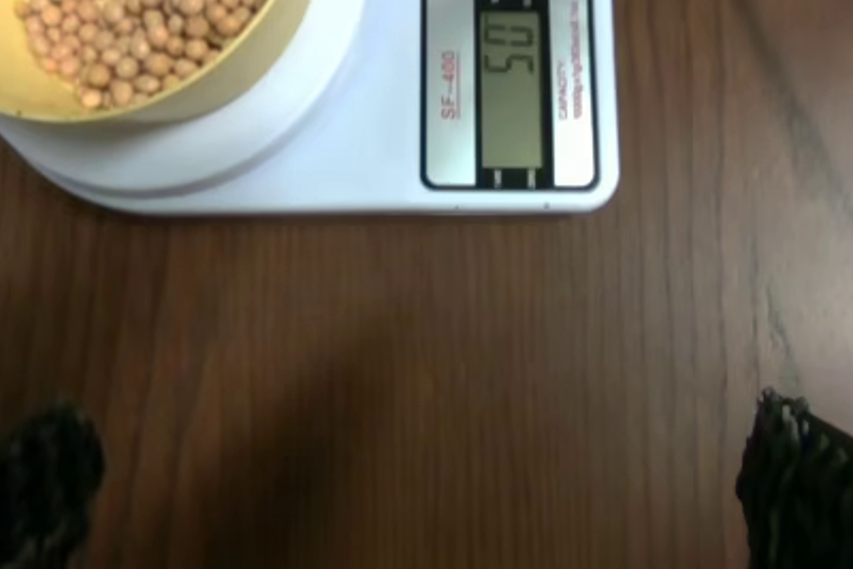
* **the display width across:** 0.7 inches
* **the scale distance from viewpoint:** 8.5 inches
